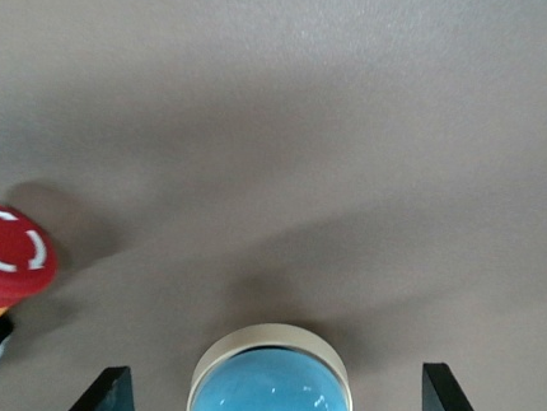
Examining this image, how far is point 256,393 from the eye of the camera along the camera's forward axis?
0.548 ft

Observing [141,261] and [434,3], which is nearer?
[434,3]

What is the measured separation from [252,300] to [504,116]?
0.12 meters

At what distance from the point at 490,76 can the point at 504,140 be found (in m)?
0.02

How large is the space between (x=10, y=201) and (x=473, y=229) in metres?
0.17

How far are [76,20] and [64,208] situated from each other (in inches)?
2.52

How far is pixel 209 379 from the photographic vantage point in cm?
18.1

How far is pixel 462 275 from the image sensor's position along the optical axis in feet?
0.62

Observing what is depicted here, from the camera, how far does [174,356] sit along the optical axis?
0.648ft

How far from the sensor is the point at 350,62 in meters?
0.17

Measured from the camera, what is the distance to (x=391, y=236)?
18.4 centimetres

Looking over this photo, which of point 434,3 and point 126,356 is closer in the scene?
point 434,3

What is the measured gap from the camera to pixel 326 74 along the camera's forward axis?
167mm

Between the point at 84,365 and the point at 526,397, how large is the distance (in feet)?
0.60

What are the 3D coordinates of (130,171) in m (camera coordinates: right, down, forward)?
(-0.050, -0.012, 0.176)

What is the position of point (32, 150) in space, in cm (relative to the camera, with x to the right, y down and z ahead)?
(-8.2, -1.9, 17.4)

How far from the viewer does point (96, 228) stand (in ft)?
0.60

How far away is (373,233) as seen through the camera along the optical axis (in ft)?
0.60

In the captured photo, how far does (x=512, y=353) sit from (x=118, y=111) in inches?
7.09

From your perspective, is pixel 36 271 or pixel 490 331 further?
pixel 490 331

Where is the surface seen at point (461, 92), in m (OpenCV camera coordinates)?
(0.066, -0.040, 0.168)
